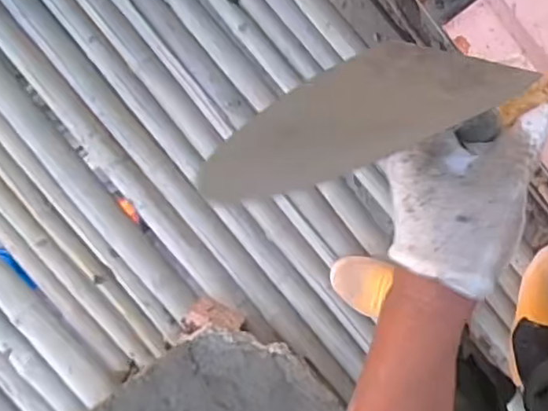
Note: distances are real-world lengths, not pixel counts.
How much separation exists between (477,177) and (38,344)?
115.4 centimetres

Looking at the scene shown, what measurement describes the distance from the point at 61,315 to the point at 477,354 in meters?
0.802

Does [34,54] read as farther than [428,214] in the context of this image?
Yes

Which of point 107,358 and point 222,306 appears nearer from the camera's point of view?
point 222,306

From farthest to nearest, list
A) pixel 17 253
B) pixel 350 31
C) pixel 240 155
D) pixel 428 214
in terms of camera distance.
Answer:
pixel 17 253 > pixel 350 31 > pixel 428 214 > pixel 240 155

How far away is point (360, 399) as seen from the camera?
0.336 meters

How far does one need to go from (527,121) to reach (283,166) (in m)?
0.166

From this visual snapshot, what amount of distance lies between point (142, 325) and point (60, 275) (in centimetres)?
18.9

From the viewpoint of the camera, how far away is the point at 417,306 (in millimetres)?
321

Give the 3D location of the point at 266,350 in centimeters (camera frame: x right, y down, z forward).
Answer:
(-0.5, 24.0, 107.3)

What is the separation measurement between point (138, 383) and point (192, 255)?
0.242 m

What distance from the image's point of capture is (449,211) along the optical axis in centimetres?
30.8

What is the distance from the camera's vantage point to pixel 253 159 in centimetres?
23.2

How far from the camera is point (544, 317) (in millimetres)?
951

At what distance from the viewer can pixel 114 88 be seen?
111.1 centimetres

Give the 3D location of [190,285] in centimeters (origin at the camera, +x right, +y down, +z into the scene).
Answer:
(-14.8, 14.4, 119.6)

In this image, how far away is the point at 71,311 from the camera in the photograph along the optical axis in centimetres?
128.6

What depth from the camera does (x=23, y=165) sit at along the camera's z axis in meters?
1.205

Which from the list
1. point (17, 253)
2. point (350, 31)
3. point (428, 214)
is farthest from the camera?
point (17, 253)

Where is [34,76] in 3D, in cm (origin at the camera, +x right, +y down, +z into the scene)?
(-42.1, -23.6, 114.0)

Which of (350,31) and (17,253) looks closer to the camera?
(350,31)

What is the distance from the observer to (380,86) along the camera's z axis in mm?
269

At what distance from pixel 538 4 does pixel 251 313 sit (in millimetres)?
831
